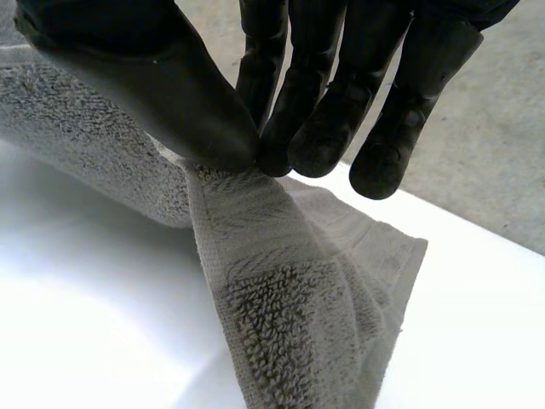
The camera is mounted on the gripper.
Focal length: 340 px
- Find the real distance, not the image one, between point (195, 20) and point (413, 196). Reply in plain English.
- My estimate is 613 millimeters.
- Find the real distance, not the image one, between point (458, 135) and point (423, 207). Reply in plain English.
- My estimate is 130 millimeters.
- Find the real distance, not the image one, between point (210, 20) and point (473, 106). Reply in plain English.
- My estimate is 561 millimeters.
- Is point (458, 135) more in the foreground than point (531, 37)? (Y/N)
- N
